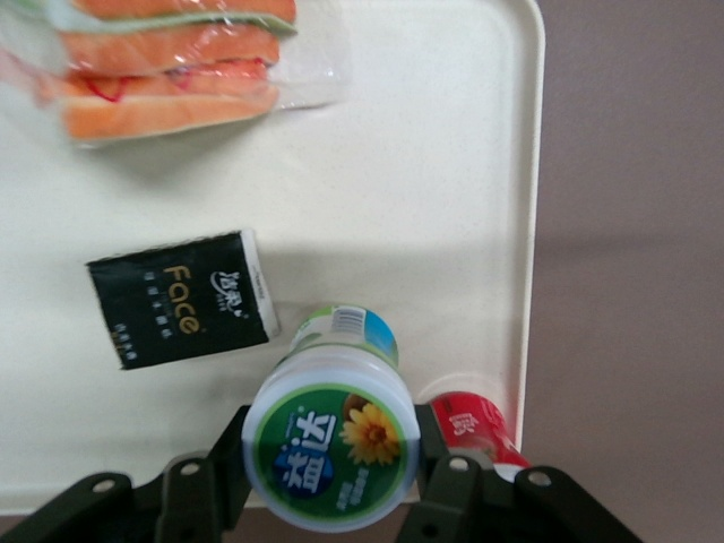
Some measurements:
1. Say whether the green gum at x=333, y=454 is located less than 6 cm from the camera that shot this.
Nope.
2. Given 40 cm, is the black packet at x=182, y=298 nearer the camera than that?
Yep.
